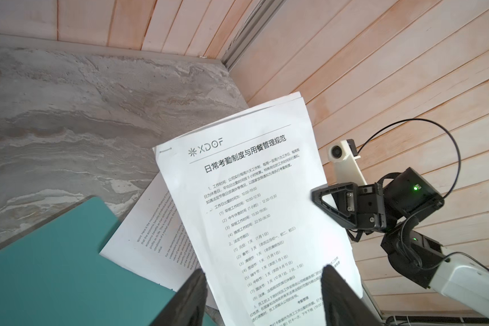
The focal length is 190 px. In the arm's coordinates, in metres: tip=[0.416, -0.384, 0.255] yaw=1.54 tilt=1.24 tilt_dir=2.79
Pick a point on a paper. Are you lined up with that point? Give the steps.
Paper: at (241, 170)
Spot straight below the gripper: (129, 305)
Gap right in the picture ≈ 0.044 m
Gap up in the picture ≈ 0.128 m
Picture right, in the arm's axes = (cos(yaw), sin(yaw)) = (cos(1.54), sin(1.54)) = (0.031, 1.000)
Picture up, in the arm's axes = (-sin(yaw), cos(yaw)) = (-1.000, 0.031)
Move = gap right · picture right + gap up · picture up = 0.044 · (0.031, 1.000) + 0.128 · (-1.000, 0.031) = (-0.127, 0.048) m
Target = tip + move = (0.416, -0.384) + (-0.127, 0.048) = (0.289, -0.336) m
Distance to move = √((-0.127)² + 0.048²) = 0.136 m
Lined up (within 0.02 m)? 0.136 ≥ 0.02, so no
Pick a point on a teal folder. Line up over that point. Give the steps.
Teal folder: at (63, 289)
Spot straight below the gripper: (129, 305)
Gap right in the picture ≈ -0.068 m
Gap up in the picture ≈ 0.011 m
Picture right, in the arm's axes = (cos(yaw), sin(yaw)) = (cos(1.54), sin(1.54)) = (0.031, 1.000)
Picture up, in the arm's axes = (-sin(yaw), cos(yaw)) = (-1.000, 0.031)
Move = gap right · picture right + gap up · picture up = -0.068 · (0.031, 1.000) + 0.011 · (-1.000, 0.031) = (-0.013, -0.068) m
Target = tip + move = (0.416, -0.384) + (-0.013, -0.068) = (0.403, -0.452) m
Distance to move = √((-0.013)² + (-0.068)²) = 0.069 m
Lined up before moving (within 0.02 m)? 0.069 ≥ 0.02, so no
